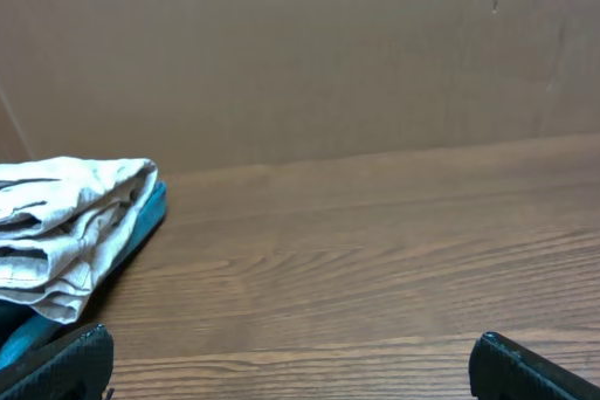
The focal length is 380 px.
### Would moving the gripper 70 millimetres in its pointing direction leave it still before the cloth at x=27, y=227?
yes

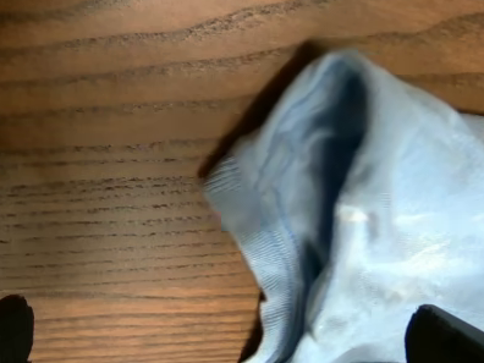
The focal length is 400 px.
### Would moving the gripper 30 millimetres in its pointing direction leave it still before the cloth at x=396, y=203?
yes

